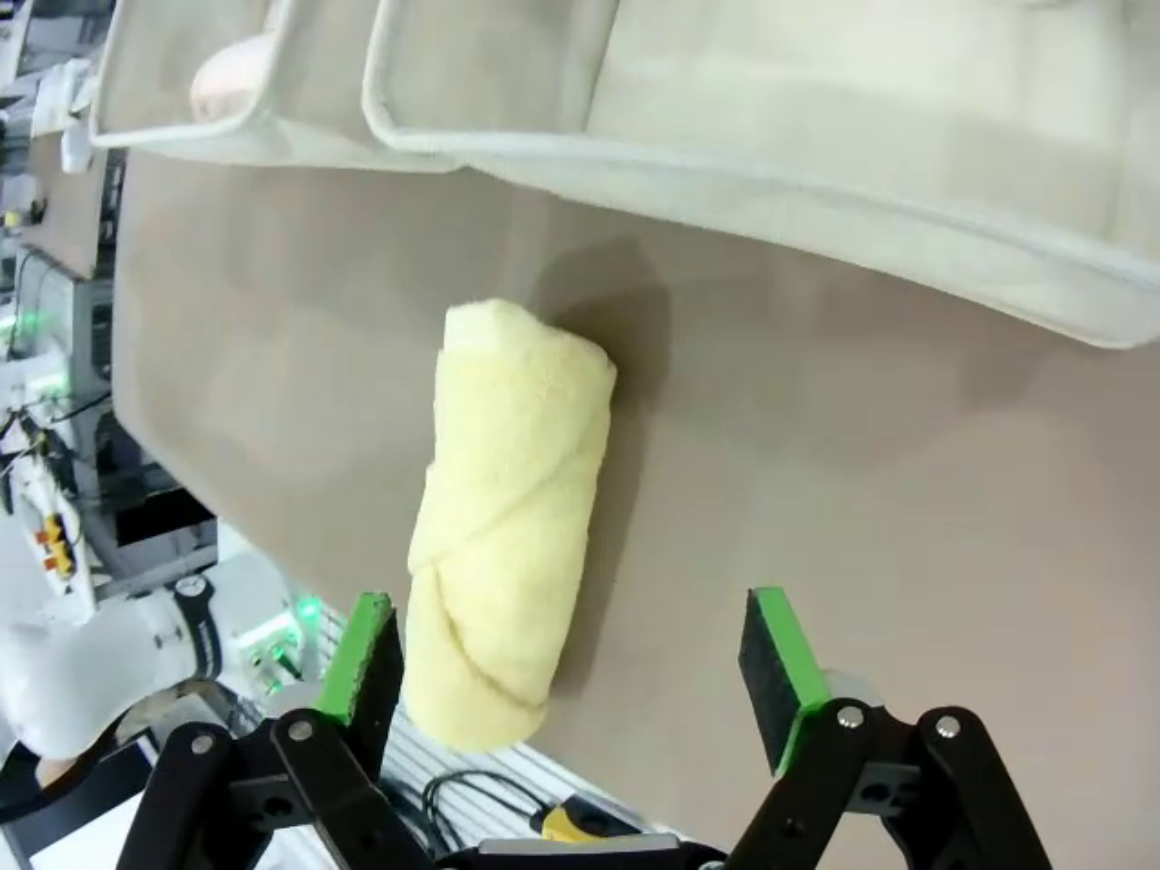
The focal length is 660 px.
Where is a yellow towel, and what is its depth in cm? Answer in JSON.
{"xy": [521, 385], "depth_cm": 25.3}
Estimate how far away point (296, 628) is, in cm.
72.5
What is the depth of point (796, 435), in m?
0.264
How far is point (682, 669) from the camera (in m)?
0.311
